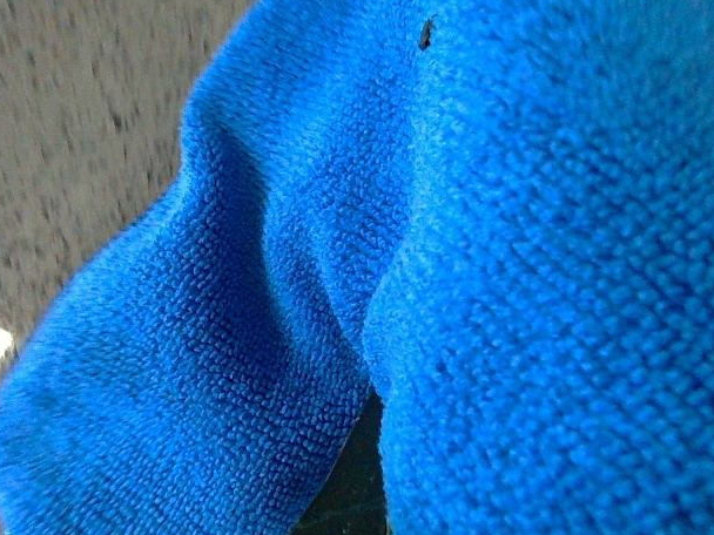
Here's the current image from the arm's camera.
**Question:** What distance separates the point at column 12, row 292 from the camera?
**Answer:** 4.9 inches.

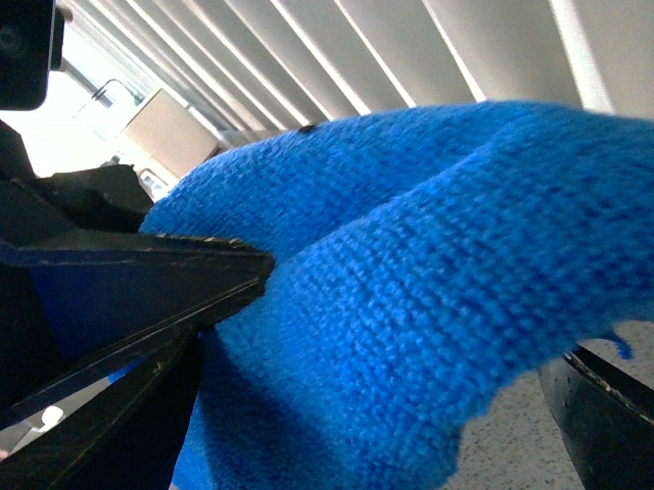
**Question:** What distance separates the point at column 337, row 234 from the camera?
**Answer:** 3.2 inches.

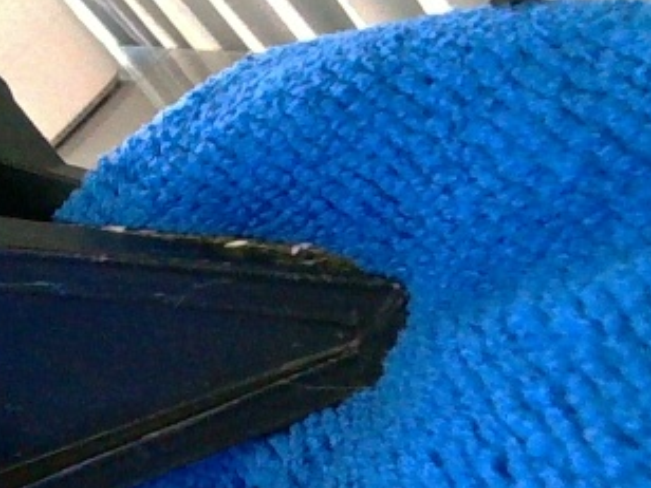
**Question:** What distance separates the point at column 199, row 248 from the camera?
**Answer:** 3.4 inches.

